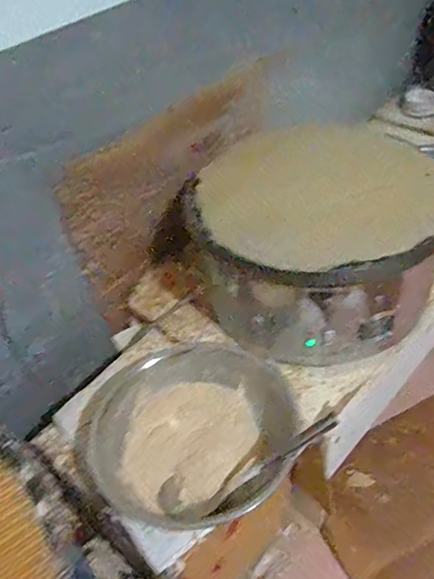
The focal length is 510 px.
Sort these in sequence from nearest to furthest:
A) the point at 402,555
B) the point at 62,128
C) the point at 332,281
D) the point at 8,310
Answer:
the point at 332,281 → the point at 62,128 → the point at 8,310 → the point at 402,555

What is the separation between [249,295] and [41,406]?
0.629 meters

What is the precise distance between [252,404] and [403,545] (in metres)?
0.734

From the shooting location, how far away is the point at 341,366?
109.2 centimetres

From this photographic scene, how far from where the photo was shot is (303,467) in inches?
43.80

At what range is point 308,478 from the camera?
1.124 metres

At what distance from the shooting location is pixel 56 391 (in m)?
1.295

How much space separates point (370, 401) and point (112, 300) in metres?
0.689

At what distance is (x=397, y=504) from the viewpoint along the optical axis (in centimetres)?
140.3

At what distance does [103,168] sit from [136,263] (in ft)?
0.883

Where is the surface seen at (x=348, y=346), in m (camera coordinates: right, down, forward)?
(0.277, 0.120, 1.046)

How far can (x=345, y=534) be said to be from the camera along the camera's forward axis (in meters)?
1.416

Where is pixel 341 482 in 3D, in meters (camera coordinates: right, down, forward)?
(0.384, 0.596, 1.517)

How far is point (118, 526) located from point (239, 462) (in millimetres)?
257

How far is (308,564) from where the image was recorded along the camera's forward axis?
1371 millimetres

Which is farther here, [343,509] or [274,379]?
[343,509]

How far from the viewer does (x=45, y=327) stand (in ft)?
4.022

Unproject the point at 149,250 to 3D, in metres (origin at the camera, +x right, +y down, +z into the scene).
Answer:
(-0.171, -0.098, 1.298)

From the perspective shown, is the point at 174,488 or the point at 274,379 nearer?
the point at 174,488

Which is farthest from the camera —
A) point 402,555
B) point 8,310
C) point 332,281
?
point 402,555

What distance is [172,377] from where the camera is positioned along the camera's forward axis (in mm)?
1073

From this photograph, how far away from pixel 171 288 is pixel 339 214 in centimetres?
52.7

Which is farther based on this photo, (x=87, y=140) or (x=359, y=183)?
(x=359, y=183)
